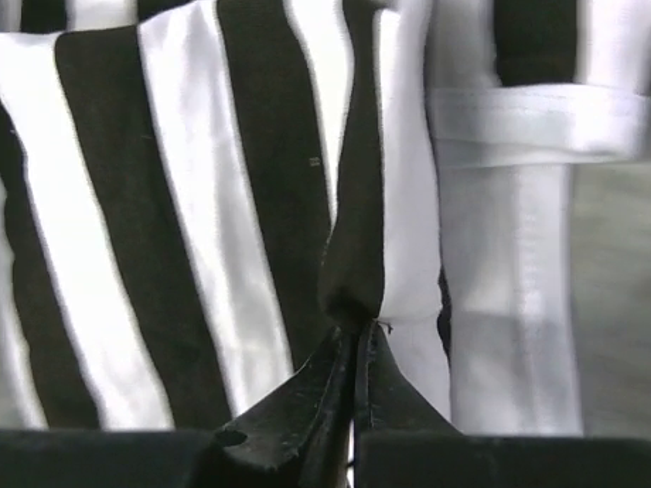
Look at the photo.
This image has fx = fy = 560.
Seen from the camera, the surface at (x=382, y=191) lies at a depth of 13.4 centimeters.
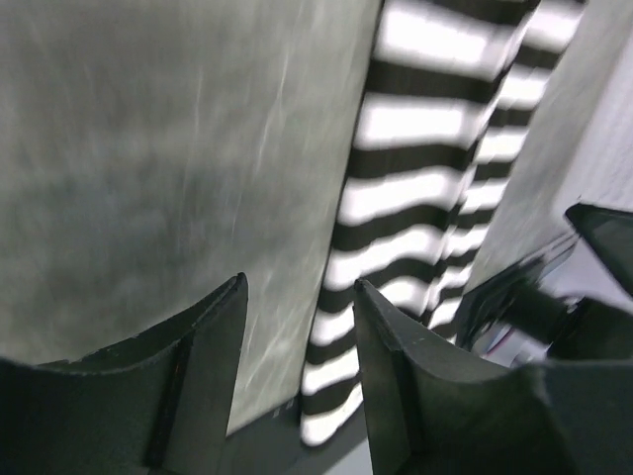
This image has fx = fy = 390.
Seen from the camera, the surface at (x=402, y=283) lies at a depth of 26.5 centimeters.
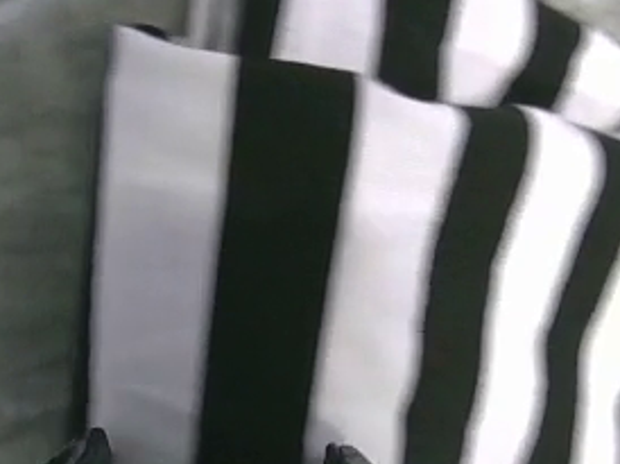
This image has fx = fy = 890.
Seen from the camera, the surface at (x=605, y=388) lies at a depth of 20.2 centimeters.
